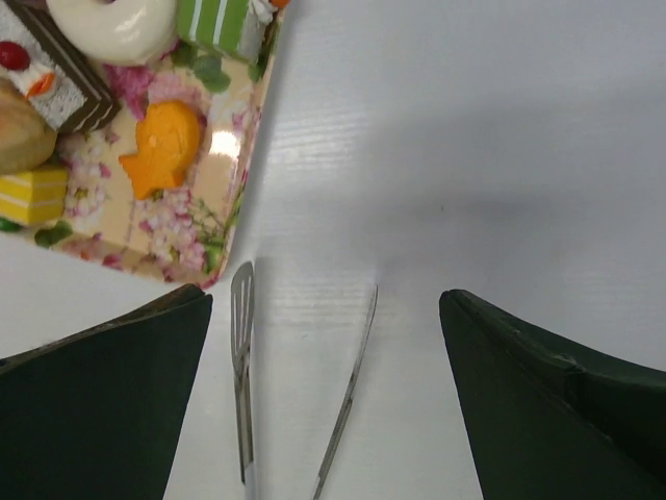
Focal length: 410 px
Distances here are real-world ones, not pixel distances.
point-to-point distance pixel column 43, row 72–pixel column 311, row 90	13.5 cm
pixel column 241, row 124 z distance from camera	23.6 cm
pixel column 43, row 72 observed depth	20.1 cm
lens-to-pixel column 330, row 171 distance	23.7 cm
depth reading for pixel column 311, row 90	22.8 cm
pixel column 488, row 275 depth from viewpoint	24.0 cm
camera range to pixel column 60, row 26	20.4 cm
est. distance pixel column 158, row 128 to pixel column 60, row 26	6.5 cm
